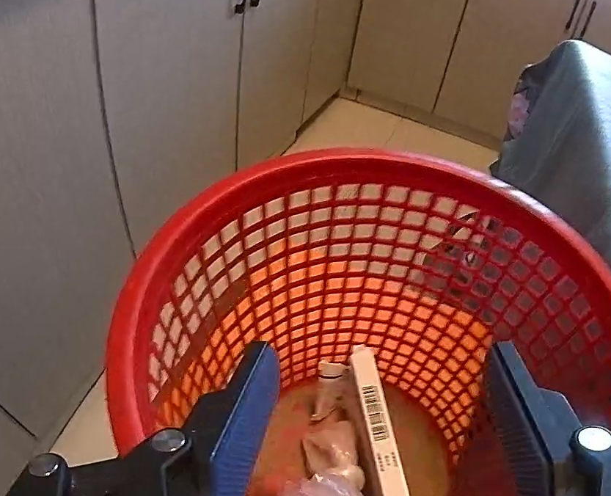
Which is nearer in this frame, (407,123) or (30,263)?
(30,263)

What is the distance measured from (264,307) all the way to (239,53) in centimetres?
80.0

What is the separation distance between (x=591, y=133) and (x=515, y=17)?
1.216 m

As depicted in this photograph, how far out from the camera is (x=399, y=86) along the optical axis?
1.586 meters

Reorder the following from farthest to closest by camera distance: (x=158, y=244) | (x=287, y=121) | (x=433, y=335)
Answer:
(x=287, y=121) > (x=433, y=335) > (x=158, y=244)

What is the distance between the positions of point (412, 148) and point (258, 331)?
4.580ft

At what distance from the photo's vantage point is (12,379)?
57.6 cm

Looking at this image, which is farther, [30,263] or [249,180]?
[30,263]

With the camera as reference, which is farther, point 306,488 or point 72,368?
point 72,368

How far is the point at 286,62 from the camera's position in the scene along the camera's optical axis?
3.695 feet

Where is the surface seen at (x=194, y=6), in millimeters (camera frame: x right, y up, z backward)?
(-205, 407, -680)

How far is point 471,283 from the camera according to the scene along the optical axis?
22.7 cm

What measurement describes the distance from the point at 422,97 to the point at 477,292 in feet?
4.939

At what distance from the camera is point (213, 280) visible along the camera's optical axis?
200mm

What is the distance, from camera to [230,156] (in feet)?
3.515

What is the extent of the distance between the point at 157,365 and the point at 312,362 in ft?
0.435

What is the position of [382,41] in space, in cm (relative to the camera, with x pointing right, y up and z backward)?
(25.9, 74.9, -149.5)

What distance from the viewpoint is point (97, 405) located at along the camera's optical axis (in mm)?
798

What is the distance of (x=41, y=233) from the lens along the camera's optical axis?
1.873ft

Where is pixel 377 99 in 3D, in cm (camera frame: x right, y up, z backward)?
(26.7, 57.4, -165.9)

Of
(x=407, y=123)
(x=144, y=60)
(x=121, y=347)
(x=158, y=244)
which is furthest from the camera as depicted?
(x=407, y=123)

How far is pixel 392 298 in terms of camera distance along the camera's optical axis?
25.0cm

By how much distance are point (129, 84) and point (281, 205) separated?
1.798 ft
